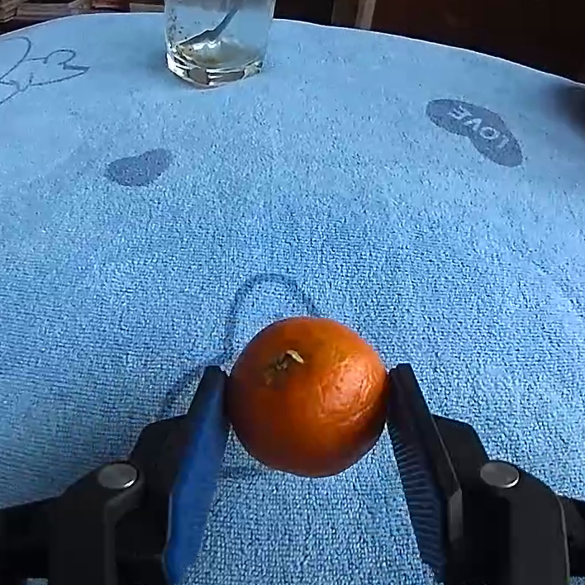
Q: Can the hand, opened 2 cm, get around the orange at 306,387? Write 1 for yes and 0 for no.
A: 0
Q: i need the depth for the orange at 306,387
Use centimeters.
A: 10.6
